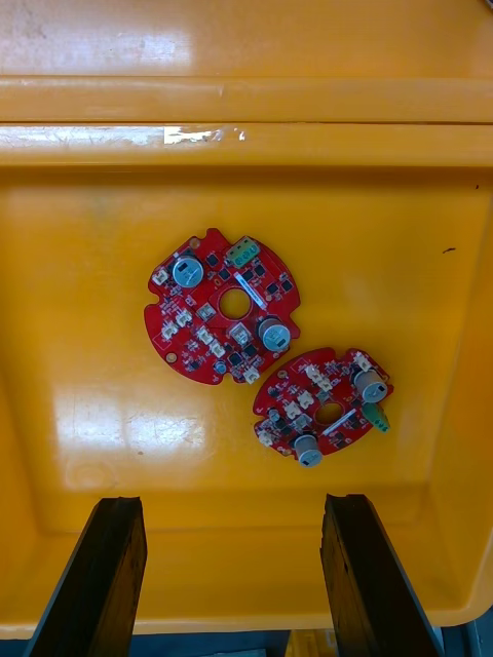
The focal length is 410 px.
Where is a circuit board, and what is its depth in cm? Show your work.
Pixel: (189, 324)
Opposite edges: (166, 360), (277, 256)
Apparent size = √((277 − 166)² + (360 − 256)²) = 152 px
Actual size ≈ 9.1 cm
Depth = focal length × actual size / apparent size = 410 × 9.1 / 152 = 24.5 cm
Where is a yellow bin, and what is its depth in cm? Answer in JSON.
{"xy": [374, 160], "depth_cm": 16.0}
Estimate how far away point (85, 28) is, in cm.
19.3
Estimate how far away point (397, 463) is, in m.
0.300
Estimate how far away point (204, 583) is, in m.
0.285
